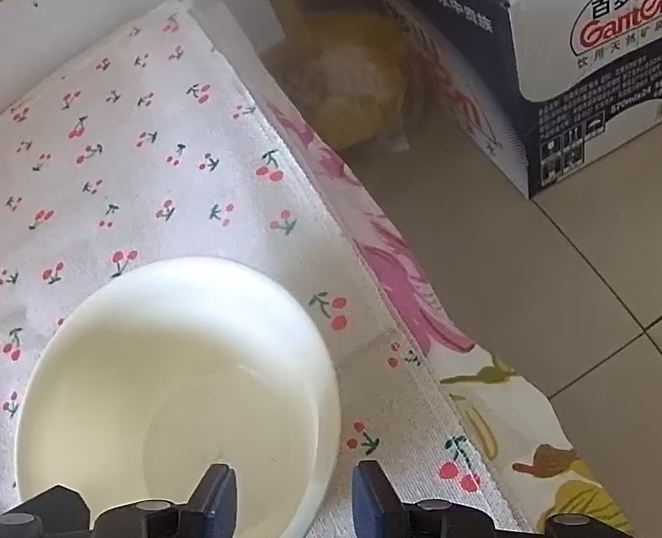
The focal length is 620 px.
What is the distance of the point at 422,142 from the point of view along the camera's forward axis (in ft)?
2.24

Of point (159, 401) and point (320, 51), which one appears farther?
point (320, 51)

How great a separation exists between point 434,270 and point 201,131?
34.4 centimetres

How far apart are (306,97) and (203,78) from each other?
304 millimetres

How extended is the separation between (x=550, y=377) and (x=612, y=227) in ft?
0.54

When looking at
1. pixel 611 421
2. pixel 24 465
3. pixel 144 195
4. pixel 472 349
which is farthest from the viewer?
pixel 611 421

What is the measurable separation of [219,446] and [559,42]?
0.41 m

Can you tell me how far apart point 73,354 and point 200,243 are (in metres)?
0.08

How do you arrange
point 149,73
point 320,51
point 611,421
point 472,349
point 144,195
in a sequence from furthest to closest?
point 320,51 > point 611,421 > point 149,73 > point 144,195 > point 472,349

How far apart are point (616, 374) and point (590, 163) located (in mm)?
227

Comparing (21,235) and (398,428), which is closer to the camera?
(398,428)

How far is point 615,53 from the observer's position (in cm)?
49.2

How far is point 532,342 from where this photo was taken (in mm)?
539

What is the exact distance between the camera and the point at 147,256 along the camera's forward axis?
284mm

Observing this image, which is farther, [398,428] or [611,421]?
[611,421]

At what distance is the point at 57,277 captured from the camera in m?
0.30

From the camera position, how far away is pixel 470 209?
623 millimetres

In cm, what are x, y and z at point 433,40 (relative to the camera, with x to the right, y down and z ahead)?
(9.9, -21.8, 56.8)

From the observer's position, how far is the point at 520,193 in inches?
24.24

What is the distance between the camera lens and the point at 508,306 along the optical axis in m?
0.56

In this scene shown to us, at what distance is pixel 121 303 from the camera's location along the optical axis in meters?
0.21

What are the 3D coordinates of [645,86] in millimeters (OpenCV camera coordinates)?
(308, -183, 545)

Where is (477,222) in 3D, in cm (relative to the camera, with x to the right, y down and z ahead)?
(14.5, -4.8, 61.4)
